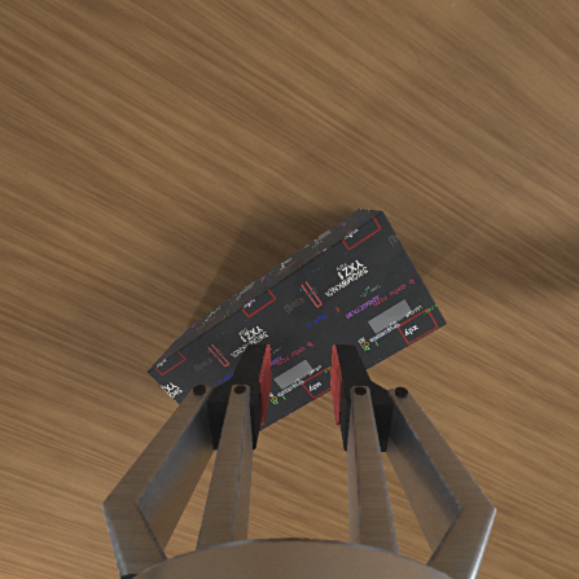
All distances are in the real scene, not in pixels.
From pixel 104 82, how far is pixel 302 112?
0.394ft

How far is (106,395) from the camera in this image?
0.824 feet

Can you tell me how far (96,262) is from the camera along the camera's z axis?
0.219 m

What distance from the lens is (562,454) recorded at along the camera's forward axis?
0.832 ft

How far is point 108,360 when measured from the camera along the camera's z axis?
24.2 cm

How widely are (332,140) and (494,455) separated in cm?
30.4

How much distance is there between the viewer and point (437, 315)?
155mm

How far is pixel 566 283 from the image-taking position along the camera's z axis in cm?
21.0

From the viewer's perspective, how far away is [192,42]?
0.181 meters

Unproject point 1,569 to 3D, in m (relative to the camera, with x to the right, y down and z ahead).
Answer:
(-0.316, 0.310, 0.320)

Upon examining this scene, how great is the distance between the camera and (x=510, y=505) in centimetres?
27.3

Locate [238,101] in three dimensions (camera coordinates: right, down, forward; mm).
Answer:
(-30, -114, 188)

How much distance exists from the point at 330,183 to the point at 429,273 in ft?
0.317

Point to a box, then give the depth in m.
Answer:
[310, 316], 0.158 m

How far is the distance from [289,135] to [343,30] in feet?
0.203
